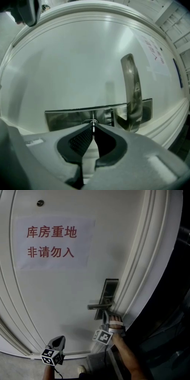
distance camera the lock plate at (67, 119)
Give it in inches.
4.6

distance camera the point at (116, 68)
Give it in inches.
5.5

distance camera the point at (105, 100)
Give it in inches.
5.2

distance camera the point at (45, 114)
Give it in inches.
4.7

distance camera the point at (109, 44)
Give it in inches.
5.7

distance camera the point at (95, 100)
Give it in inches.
5.2

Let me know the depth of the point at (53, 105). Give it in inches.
4.9

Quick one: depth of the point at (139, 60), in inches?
5.7

